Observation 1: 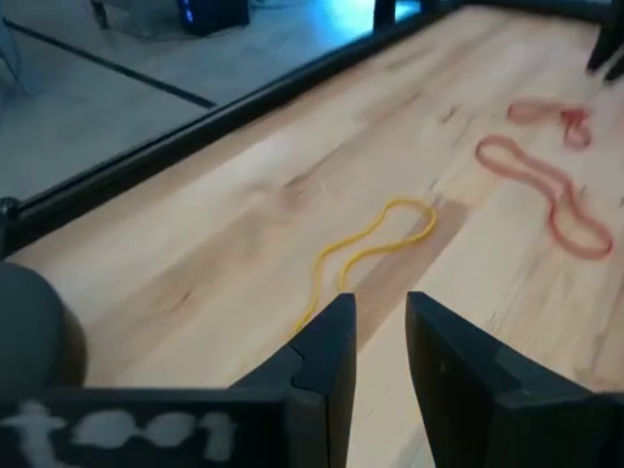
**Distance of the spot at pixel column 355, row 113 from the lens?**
40.6 centimeters

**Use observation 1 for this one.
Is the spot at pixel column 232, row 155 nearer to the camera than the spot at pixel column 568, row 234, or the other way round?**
The spot at pixel column 568, row 234

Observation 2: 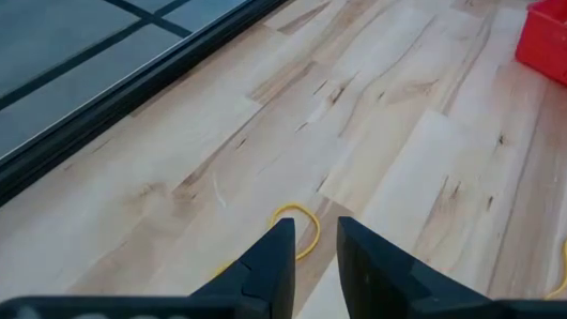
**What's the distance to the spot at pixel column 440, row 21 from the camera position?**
44.8 centimeters

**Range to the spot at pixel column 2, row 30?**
191.2 centimeters

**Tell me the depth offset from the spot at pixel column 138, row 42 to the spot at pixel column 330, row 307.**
-165.2 centimeters

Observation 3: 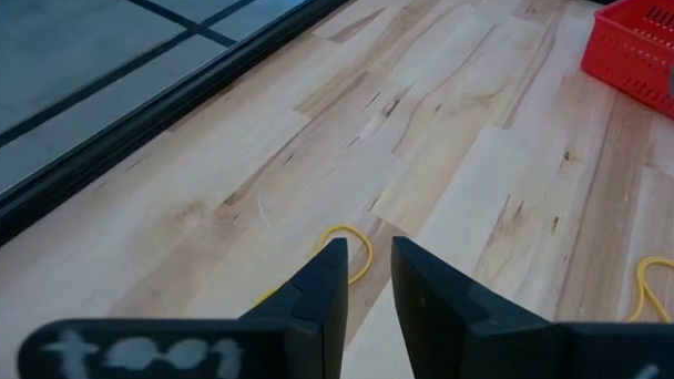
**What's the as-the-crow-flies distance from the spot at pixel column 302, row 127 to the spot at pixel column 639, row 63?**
32.6 centimeters

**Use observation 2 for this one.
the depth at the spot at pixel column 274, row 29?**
42.3 centimeters

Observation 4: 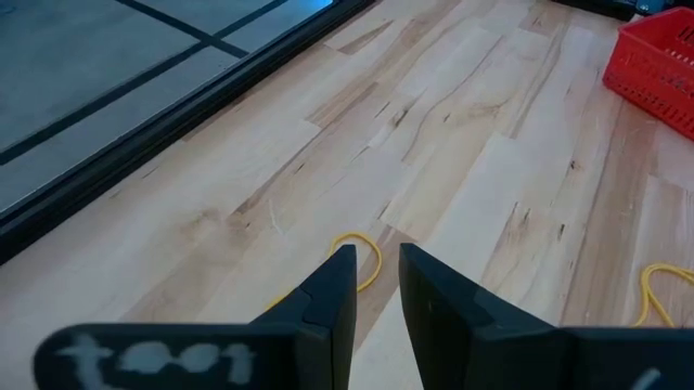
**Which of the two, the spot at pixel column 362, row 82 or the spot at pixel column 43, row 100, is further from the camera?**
The spot at pixel column 43, row 100

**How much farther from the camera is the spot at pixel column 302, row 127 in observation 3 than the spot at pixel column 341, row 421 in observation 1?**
25.5 centimeters

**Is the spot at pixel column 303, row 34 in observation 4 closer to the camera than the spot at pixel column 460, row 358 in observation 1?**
No

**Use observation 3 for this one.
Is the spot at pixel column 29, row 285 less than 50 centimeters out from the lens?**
Yes

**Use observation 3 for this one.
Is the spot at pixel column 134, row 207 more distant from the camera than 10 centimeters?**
Yes

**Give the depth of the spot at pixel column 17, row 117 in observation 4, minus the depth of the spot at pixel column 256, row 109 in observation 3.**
121.7 centimeters

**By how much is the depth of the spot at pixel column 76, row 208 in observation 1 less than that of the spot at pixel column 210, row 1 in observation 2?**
186.2 centimeters

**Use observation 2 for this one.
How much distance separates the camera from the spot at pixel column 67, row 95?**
158.7 centimeters

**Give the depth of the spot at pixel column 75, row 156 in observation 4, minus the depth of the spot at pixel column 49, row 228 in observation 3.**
115.8 centimeters

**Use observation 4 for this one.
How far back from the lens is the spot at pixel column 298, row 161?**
29.8 centimeters

